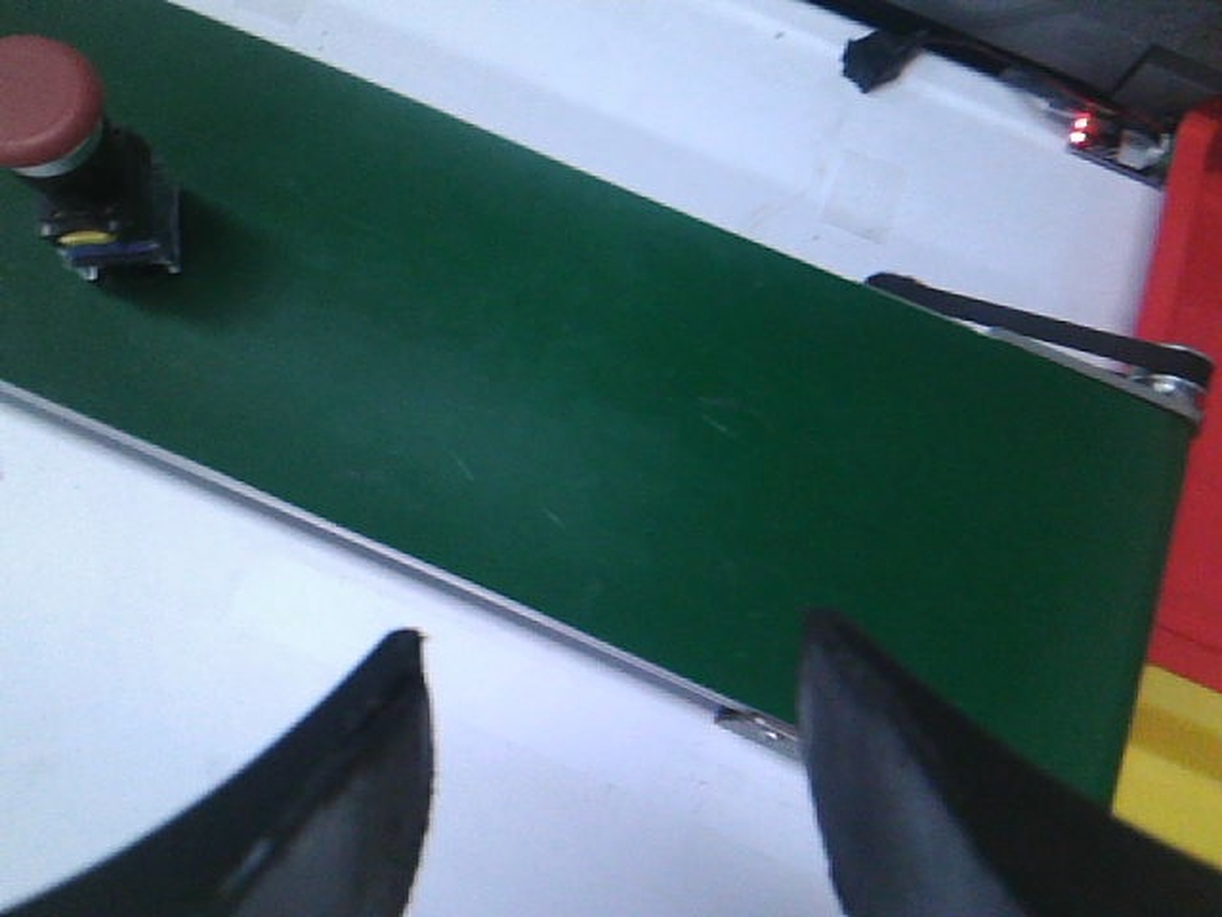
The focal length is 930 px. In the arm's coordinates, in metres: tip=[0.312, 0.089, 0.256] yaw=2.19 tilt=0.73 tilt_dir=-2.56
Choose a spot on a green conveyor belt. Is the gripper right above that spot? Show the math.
Green conveyor belt: at (669, 434)
Where the gripper would land: (601, 768)
Offset right in the image ~ 0.024 m
Offset up in the image ~ 0.099 m
Image right, in the arm's axes = (cos(yaw), sin(yaw)) = (cos(2.19), sin(2.19)) = (-0.580, 0.814)
Image up, in the arm's axes = (-sin(yaw), cos(yaw)) = (-0.814, -0.580)
Move = offset right * image right + offset up * image up = 0.024 * (-0.580, 0.814) + 0.099 * (-0.814, -0.580) = (-0.095, -0.038) m
Target = tip + move = (0.312, 0.089) + (-0.095, -0.038) = (0.217, 0.051) m
Length of the move = sqrt((-0.095)**2 + (-0.038)**2) = 0.102 m
Lined up (within 0.02 m)? 0.102 >= 0.02, so no
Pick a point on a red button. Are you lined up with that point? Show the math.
Red button: at (48, 81)
Where the gripper would land: (601, 768)
Offset right in the image ~ -0.137 m
Offset up in the image ~ 0.159 m
Image right, in the arm's axes = (cos(yaw), sin(yaw)) = (cos(2.19), sin(2.19)) = (-0.580, 0.814)
Image up, in the arm's axes = (-sin(yaw), cos(yaw)) = (-0.814, -0.580)
Move = offset right * image right + offset up * image up = -0.137 * (-0.580, 0.814) + 0.159 * (-0.814, -0.580) = (-0.050, -0.204) m
Target = tip + move = (0.312, 0.089) + (-0.050, -0.204) = (0.262, -0.115) m
Length of the move = sqrt((-0.050)**2 + (-0.204)**2) = 0.210 m
Lined up (within 0.02 m)? 0.210 >= 0.02, so no
